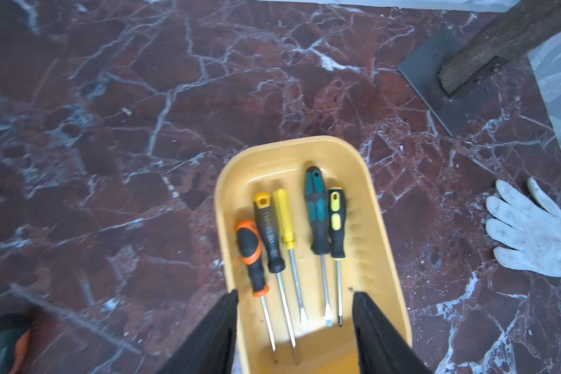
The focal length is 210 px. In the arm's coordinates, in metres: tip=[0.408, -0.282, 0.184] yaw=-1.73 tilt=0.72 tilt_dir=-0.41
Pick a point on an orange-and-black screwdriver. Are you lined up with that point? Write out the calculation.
Orange-and-black screwdriver: at (247, 234)
Spot straight below the gripper: (264, 261)
Gap right in the picture ≈ -0.021 m
Gap up in the picture ≈ 0.028 m
Picture right, in the arm's axes = (cos(yaw), sin(yaw)) = (cos(-1.73), sin(-1.73)) = (-0.159, -0.987)
Picture up, in the arm's axes = (-sin(yaw), cos(yaw)) = (0.987, -0.159)
Move = gap right × picture right + gap up × picture up = -0.021 × (-0.159, -0.987) + 0.028 × (0.987, -0.159) = (0.031, 0.016) m
New position = tip + move = (0.408, -0.282) + (0.031, 0.016) = (0.439, -0.266) m
Length of the move = √(0.031² + 0.016²) = 0.035 m
Lined up (within 0.02 m)? 0.035 ≥ 0.02, so no
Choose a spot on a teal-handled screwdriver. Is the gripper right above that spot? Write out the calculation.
Teal-handled screwdriver: at (315, 190)
Spot straight below the gripper: (264, 261)
Gap right in the picture ≈ 0.057 m
Gap up in the picture ≈ 0.078 m
Picture right, in the arm's axes = (cos(yaw), sin(yaw)) = (cos(-1.73), sin(-1.73)) = (-0.159, -0.987)
Picture up, in the arm's axes = (-sin(yaw), cos(yaw)) = (0.987, -0.159)
Move = gap right × picture right + gap up × picture up = 0.057 × (-0.159, -0.987) + 0.078 × (0.987, -0.159) = (0.068, -0.069) m
New position = tip + move = (0.408, -0.282) + (0.068, -0.069) = (0.476, -0.351) m
Length of the move = √(0.068² + (-0.069)²) = 0.097 m
Lined up (within 0.02 m)? 0.097 ≥ 0.02, so no
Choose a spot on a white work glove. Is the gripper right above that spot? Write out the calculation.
White work glove: at (524, 234)
Spot straight below the gripper: (264, 261)
Gap right in the picture ≈ 0.411 m
Gap up in the picture ≈ 0.027 m
Picture right, in the arm's axes = (cos(yaw), sin(yaw)) = (cos(-1.73), sin(-1.73)) = (-0.159, -0.987)
Picture up, in the arm's axes = (-sin(yaw), cos(yaw)) = (0.987, -0.159)
Move = gap right × picture right + gap up × picture up = 0.411 × (-0.159, -0.987) + 0.027 × (0.987, -0.159) = (-0.039, -0.410) m
New position = tip + move = (0.408, -0.282) + (-0.039, -0.410) = (0.369, -0.692) m
Length of the move = √((-0.039)² + (-0.410)²) = 0.412 m
Lined up (within 0.02 m)? 0.412 ≥ 0.02, so no
